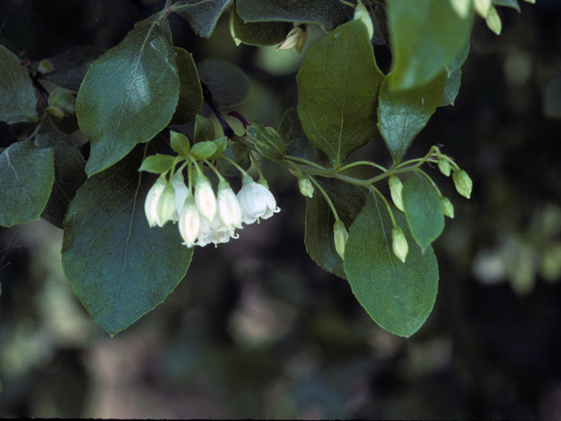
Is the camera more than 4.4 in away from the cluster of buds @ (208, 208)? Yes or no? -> no
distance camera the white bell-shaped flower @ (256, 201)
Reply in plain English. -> It's roughly 3.7 in from the lens.
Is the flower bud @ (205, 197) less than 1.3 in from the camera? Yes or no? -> no
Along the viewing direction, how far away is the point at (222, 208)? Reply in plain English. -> 3.4 in.
